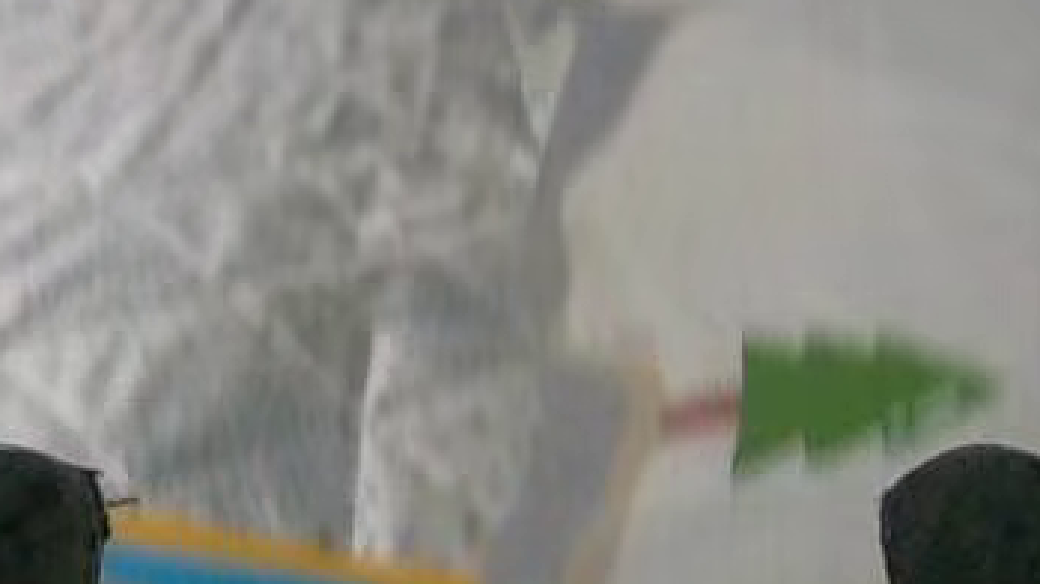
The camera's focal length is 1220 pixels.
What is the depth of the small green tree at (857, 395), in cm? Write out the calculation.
Actual size ≈ 4.3 cm
Opposite edges: (740, 407), (989, 383)
Size in pixels = √((989 − 740)² + (407 − 383)²) = 250 px
Depth = focal length × actual size / size in pixels = 1220 × 4.3 / 250 = 21.0 cm
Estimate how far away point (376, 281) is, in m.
0.514
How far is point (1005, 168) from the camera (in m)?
0.252
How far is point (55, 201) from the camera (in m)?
0.548
